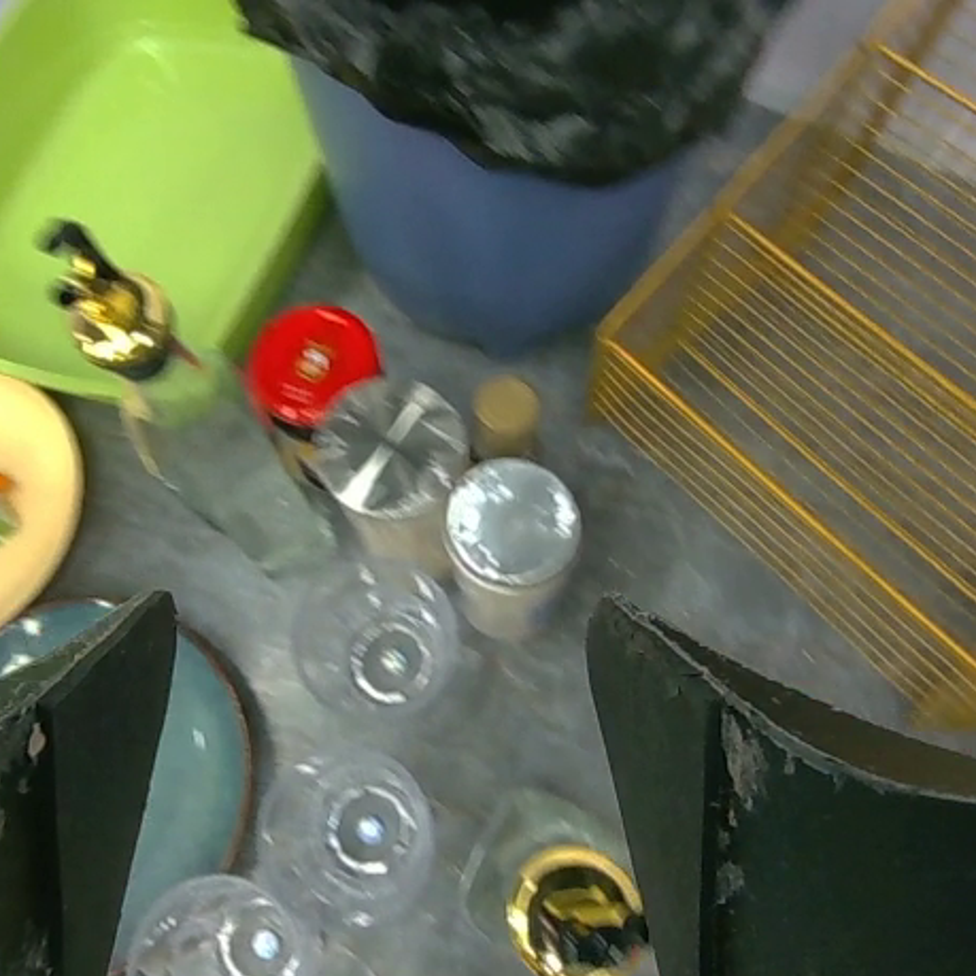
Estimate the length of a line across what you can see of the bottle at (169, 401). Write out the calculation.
Actual span ~ 5.0 cm
Opposite edges: (126, 427), (231, 365)
Span in pixels = sqrt((231 - 126)**2 + (427 - 365)**2) = 122 px
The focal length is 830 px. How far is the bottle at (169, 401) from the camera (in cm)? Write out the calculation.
Depth = focal length * actual span / span in pixels = 830 * 5.0 / 122 = 34.0 cm
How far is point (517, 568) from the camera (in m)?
0.36
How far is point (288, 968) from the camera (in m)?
0.45
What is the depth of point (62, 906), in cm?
9.9
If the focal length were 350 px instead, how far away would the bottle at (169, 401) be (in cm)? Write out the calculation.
Depth = focal length * actual span / span in pixels = 350 * 5.0 / 122 = 14.3 cm
